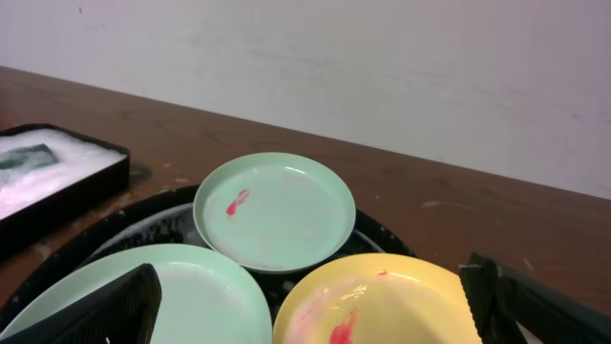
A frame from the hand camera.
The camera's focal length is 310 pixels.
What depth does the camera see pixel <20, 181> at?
34.0 centimeters

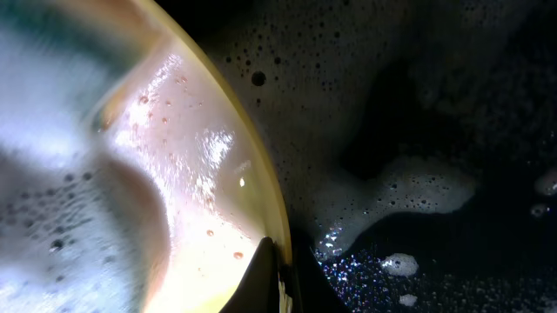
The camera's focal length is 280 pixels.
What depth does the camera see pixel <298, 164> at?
8.9 centimeters

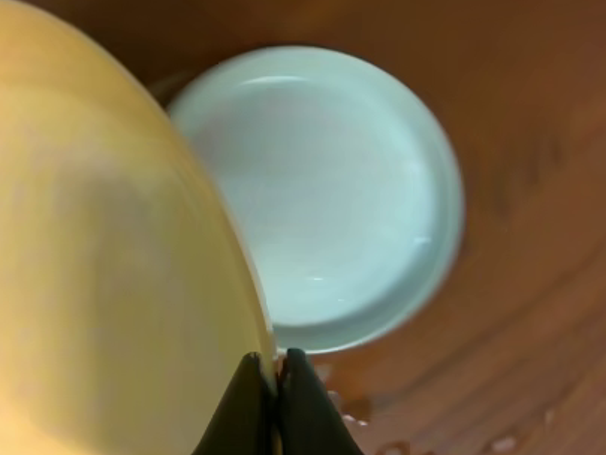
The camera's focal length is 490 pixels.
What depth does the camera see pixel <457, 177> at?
30.8 centimeters

